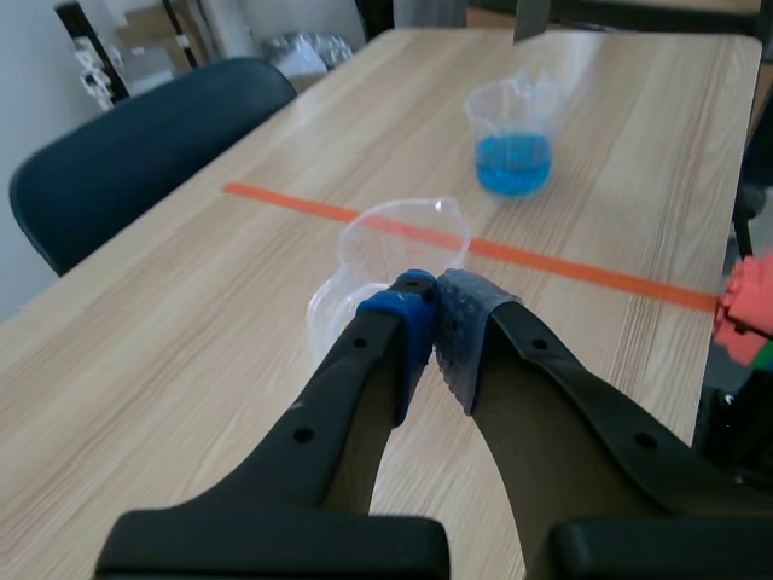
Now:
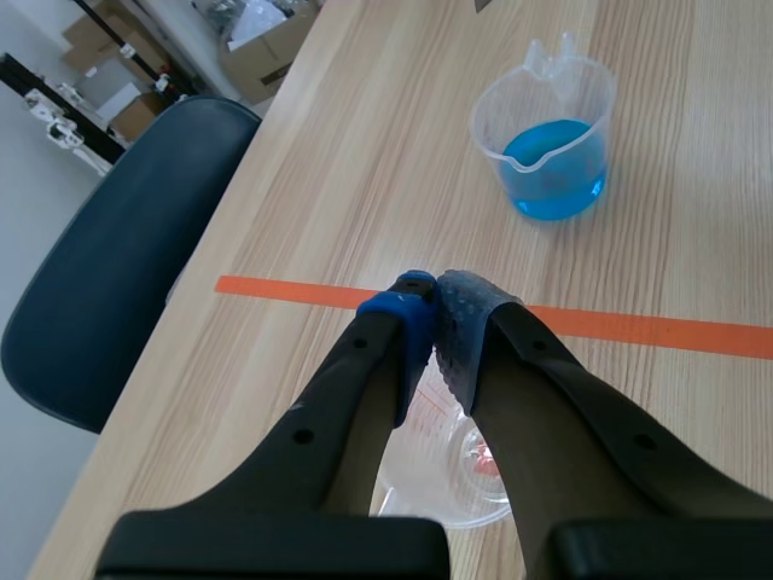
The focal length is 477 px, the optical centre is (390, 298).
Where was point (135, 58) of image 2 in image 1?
[186, 50]
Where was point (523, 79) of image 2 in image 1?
[508, 90]
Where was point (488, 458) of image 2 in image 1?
hidden
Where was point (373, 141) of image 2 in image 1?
[386, 127]
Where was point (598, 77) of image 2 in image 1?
[557, 96]
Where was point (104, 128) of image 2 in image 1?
[131, 96]
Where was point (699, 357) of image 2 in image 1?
[578, 283]
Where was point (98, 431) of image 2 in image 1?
[61, 275]
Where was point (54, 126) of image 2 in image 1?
[91, 73]
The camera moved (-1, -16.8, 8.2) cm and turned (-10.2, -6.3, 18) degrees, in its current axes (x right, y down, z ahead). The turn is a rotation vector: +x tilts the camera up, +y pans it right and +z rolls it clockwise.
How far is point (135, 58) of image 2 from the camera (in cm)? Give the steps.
Match in image 1: (186, 50)
Lens distortion: small
Without the rotation = (186, 50) rotated by (10.2, 6.3, -18) degrees = (146, 23)
Shift in y = 23 - 58 = -35 px
Pixels from centre = 23 - 298 = -275 px
Depth = (focal length * move down - pixels from centre * move ahead) / shift = (477 * (-16.8) - (-275) * 8.2) / (-35) = (-8013.6 - (-2255)) / (-35) = -5758.6 / (-35) = 164.5 cm
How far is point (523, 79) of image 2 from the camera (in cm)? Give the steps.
Match in image 1: (508, 90)
Lens distortion: small
Without the rotation = (508, 90) rotated by (10.2, 6.3, -18) degrees = (486, -68)
Shift in y = -68 - 79 = -147 px
Pixels from centre = -68 - 298 = -366 px
Depth = (focal length * move down - pixels from centre * move ahead) / shift = (477 * (-16.8) - (-366) * 8.2) / (-147) = (-8013.6 - (-3001.2)) / (-147) = -5012.4 / (-147) = 34.1 cm
